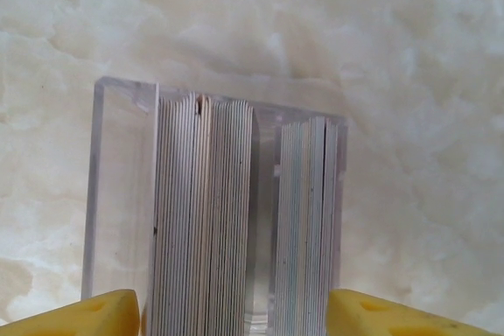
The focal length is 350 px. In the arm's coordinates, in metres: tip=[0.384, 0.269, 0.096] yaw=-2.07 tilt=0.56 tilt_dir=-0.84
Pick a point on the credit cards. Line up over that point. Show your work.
Credit cards: at (200, 242)
Where the gripper would land: (223, 292)
Error right in the image ≈ -0.008 m
Error up in the image ≈ 0.016 m
Image right, in the arm's axes = (cos(yaw), sin(yaw)) = (cos(-2.07), sin(-2.07)) = (-0.479, -0.878)
Image up, in the arm's axes = (-sin(yaw), cos(yaw)) = (0.878, -0.479)
Move = error right × image right + error up × image up = -0.008 × (-0.479, -0.878) + 0.016 × (0.878, -0.479) = (0.018, -0.001) m
Goal = tip + move = (0.384, 0.269) + (0.018, -0.001) = (0.402, 0.268) m
Length of the move = √(0.018² + (-0.001)²) = 0.018 m
Lined up already (within 0.02 m)? 0.018 < 0.02, so yes
